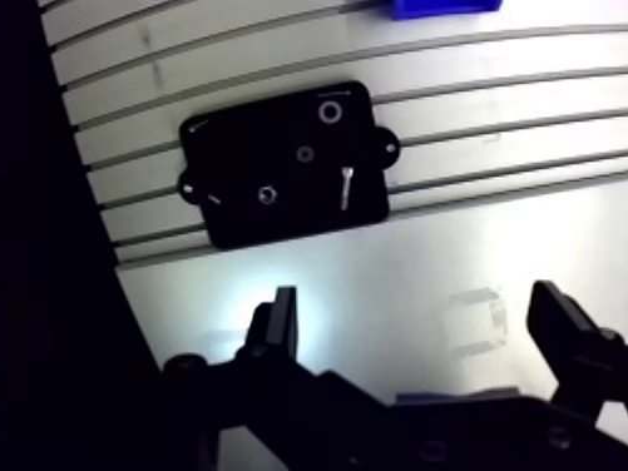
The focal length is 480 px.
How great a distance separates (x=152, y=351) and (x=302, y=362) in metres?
0.201

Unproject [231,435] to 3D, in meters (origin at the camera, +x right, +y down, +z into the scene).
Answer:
(-0.123, 0.293, 0.658)

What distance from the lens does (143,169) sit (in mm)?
518

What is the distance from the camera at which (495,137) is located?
486mm

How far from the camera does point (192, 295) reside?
1.862 ft

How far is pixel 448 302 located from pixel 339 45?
1.045 ft

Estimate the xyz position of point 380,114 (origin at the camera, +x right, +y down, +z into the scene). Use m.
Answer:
(0.068, -0.125, 0.484)

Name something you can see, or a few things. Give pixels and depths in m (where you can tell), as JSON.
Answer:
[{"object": "black tray", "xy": [236, 137], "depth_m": 0.492}, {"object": "small nut", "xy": [267, 196], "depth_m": 0.515}, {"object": "ring", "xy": [330, 112]}, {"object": "desk", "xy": [578, 238], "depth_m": 0.515}, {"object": "bolt", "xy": [347, 186], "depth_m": 0.503}, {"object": "blue bin", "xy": [441, 6]}]

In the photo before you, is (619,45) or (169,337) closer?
(619,45)

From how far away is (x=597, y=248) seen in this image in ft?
1.702

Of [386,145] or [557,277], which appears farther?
[557,277]

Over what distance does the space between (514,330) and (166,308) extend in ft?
1.445

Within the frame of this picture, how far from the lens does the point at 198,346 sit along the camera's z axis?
0.599 m

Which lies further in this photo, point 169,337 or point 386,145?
point 169,337

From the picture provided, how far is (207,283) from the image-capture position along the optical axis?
1.838 feet

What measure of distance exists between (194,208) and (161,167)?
61 mm

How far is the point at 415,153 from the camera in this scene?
49.9cm

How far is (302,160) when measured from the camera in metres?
0.500
